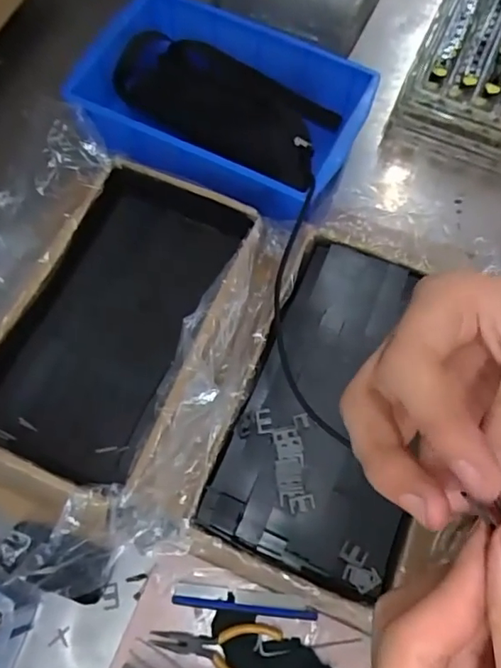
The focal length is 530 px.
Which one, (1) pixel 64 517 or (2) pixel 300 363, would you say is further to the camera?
(2) pixel 300 363

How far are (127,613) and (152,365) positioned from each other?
0.869ft

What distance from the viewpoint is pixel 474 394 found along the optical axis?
0.233m

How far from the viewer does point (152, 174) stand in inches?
26.20

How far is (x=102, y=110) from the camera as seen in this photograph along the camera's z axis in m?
0.669

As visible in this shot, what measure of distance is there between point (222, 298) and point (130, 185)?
8.26 inches

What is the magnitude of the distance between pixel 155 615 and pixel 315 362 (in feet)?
1.005

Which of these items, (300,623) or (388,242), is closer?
(300,623)

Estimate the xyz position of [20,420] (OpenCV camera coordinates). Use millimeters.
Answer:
(-261, 98, 603)

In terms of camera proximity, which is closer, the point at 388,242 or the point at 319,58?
the point at 388,242

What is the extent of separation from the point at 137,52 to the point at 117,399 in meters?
0.477

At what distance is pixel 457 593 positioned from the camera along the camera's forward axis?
0.158m

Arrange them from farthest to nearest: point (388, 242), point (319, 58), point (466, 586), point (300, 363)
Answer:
point (319, 58)
point (388, 242)
point (300, 363)
point (466, 586)

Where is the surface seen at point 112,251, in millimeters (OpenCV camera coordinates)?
(-171, -103, 661)

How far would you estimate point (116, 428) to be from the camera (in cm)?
60.3

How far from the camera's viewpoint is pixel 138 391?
2.062ft

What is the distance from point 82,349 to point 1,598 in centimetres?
27.9

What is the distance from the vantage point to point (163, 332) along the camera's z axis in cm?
64.3

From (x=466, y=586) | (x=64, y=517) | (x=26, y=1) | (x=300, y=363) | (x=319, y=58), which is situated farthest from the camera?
(x=26, y=1)

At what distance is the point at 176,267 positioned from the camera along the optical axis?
0.666 m

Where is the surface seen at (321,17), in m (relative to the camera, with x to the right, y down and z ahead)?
(0.108, -0.481, 0.810)

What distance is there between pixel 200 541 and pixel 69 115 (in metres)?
0.521

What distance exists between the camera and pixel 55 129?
0.631 meters
